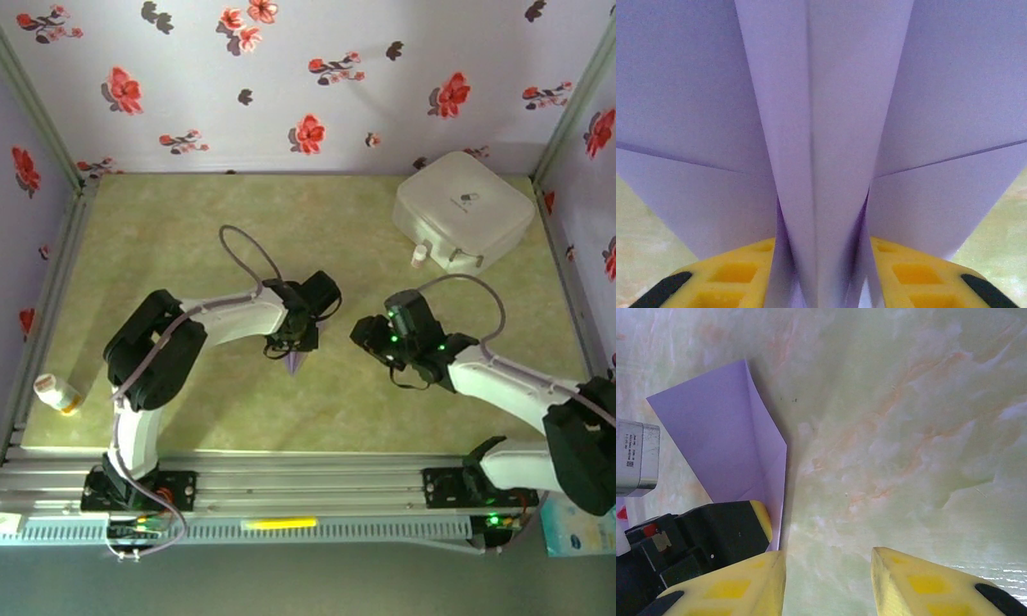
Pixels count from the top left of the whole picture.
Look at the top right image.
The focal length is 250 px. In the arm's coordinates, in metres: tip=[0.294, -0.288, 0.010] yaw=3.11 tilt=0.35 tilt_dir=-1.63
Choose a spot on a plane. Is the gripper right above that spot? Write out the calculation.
Plane: pixel (821, 129)
Where the gripper would land: (824, 232)
Error right in the image ≈ 0.000 m
Error up in the image ≈ 0.040 m
Image right, in the arm's axes = (cos(yaw), sin(yaw)) = (cos(3.11), sin(3.11)) = (-1.000, 0.032)
Image up, in the arm's axes = (-sin(yaw), cos(yaw)) = (-0.032, -1.000)
Move = error right · image right + error up · image up = 0.000 · (-1.000, 0.032) + 0.040 · (-0.032, -1.000) = (-0.001, -0.040) m
Target = tip + move = (0.294, -0.288) + (-0.001, -0.040) = (0.293, -0.328) m
Distance to move = √((-0.001)² + (-0.040)²) = 0.040 m
Lined up (within 0.02 m)? 0.040 ≥ 0.02, so no
